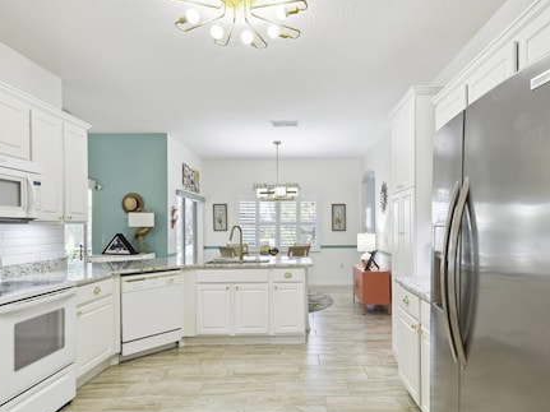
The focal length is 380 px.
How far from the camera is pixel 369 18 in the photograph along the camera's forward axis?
2.64 meters

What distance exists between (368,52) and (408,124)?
2.29 feet

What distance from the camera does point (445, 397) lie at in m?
1.49

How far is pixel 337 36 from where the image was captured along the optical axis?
2.90 metres

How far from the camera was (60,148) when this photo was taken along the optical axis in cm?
346

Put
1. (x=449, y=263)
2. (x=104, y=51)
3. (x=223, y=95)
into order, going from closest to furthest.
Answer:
(x=449, y=263) < (x=104, y=51) < (x=223, y=95)

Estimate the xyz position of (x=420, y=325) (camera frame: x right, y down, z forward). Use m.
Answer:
(0.94, 0.77, 2.31)

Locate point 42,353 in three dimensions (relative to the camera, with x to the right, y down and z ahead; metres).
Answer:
(-1.50, 0.97, 2.54)

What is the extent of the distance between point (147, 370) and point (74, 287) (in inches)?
43.9

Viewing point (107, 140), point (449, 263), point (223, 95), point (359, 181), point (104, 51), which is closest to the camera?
point (449, 263)

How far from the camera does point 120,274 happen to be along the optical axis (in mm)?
3678

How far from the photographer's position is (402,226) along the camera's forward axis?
3.44 metres

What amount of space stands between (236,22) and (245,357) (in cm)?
297

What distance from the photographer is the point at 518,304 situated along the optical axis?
0.97m

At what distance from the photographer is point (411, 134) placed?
3232 millimetres

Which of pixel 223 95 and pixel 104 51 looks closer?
pixel 104 51

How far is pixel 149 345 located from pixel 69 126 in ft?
7.19

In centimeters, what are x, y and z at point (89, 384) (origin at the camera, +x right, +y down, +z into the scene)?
(-153, 150, 320)

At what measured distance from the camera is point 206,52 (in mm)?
3251

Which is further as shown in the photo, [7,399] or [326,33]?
[326,33]

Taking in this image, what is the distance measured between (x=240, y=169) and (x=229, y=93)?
14.4 ft

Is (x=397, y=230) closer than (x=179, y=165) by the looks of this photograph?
Yes

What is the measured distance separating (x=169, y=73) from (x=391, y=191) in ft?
8.16
